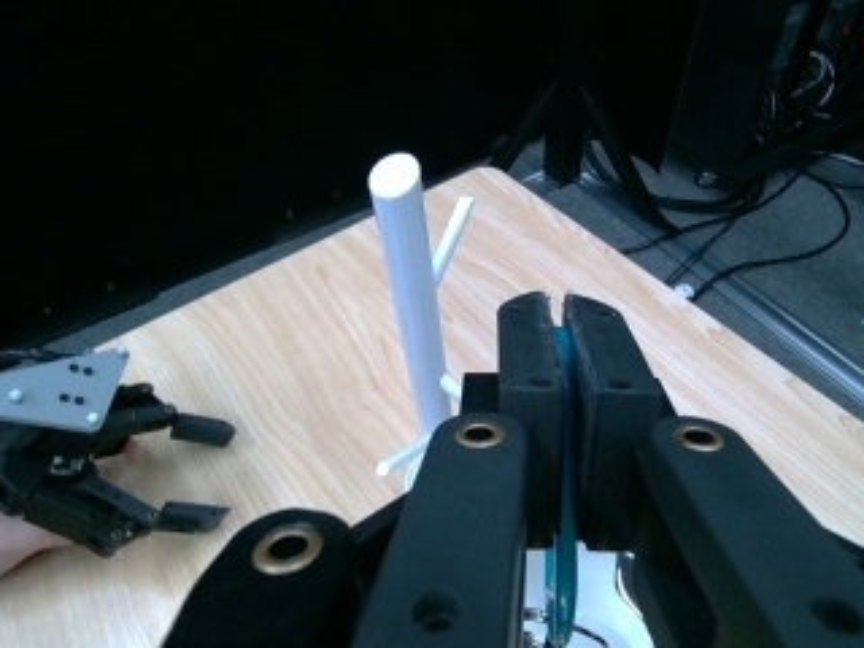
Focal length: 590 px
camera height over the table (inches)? 15.1 inches
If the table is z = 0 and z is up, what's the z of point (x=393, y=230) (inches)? 9.5 inches
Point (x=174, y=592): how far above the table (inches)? 0.0 inches
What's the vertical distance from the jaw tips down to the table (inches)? 11.6 inches
